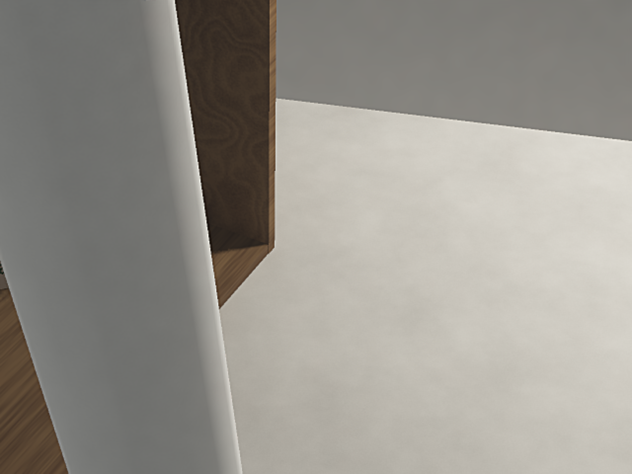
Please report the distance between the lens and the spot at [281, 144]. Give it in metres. 1.193m
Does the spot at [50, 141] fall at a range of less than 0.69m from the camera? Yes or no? yes
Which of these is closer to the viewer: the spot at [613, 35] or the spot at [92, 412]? the spot at [92, 412]
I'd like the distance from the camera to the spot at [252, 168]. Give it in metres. 1.035m
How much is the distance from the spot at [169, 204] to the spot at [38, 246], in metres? 0.031m
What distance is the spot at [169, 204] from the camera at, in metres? 0.320m
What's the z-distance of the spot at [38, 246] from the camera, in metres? 0.318m
